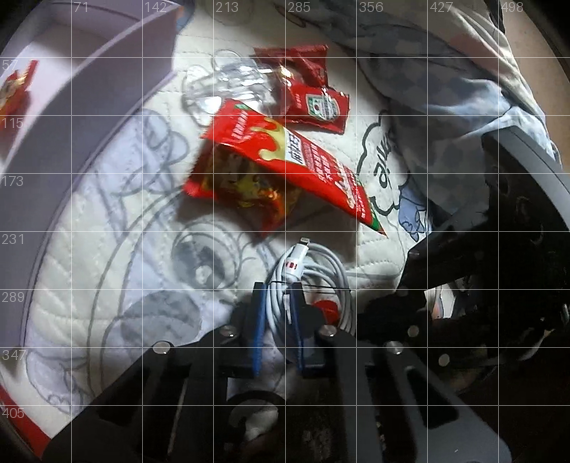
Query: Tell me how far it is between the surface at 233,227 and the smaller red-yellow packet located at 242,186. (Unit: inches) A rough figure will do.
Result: Approximately 1 in.
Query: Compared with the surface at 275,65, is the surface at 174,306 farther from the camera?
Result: Nope.
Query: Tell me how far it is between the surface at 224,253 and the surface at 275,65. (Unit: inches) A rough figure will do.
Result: Approximately 6 in.
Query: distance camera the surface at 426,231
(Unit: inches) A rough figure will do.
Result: Approximately 10 in.
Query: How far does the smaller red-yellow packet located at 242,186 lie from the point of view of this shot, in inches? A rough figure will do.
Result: Approximately 5 in.
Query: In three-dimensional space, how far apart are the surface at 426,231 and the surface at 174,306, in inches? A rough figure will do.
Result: Approximately 12 in.
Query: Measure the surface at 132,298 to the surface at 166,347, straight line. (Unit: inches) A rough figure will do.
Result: Approximately 2 in.
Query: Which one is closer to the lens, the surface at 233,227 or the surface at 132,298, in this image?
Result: The surface at 132,298.
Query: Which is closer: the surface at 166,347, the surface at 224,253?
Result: The surface at 166,347.
